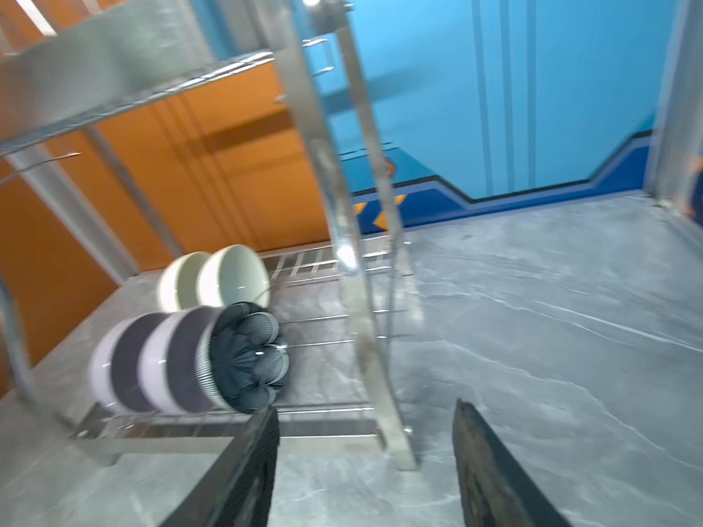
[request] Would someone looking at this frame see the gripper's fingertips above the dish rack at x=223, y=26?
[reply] no
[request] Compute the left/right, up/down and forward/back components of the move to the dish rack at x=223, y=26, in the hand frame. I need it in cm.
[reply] left 7.0 cm / up 10.8 cm / forward 11.3 cm
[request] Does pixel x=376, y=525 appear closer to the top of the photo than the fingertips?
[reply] no
